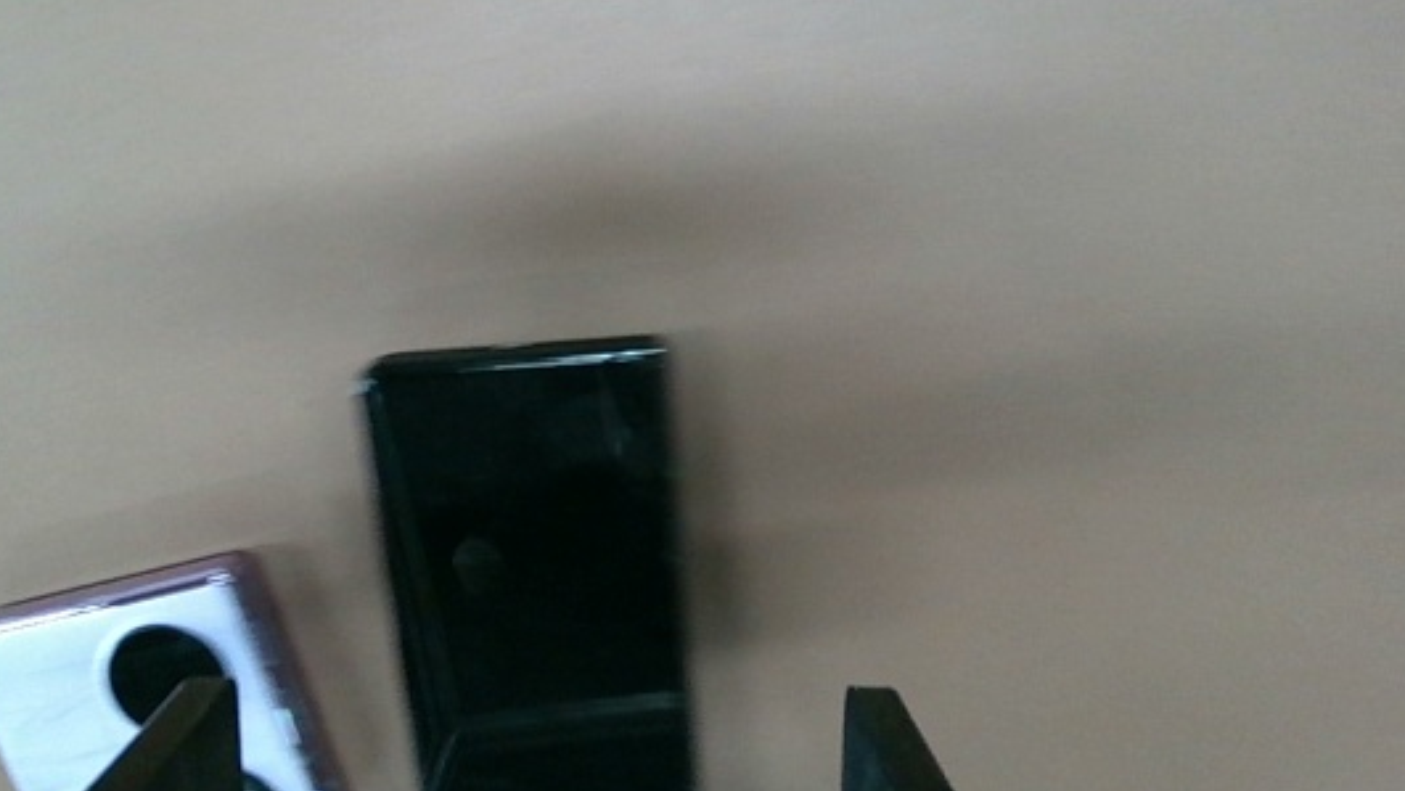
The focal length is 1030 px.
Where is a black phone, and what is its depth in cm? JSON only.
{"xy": [527, 466], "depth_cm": 23.2}
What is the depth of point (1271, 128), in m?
0.22
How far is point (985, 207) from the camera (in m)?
0.23
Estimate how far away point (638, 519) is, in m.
0.23
